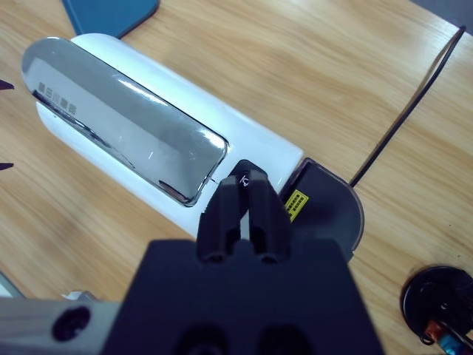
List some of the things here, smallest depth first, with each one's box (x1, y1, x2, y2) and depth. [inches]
1. white sandwich maker: [22, 34, 302, 237]; 5.3 in
2. black round object: [401, 266, 464, 345]; 11.8 in

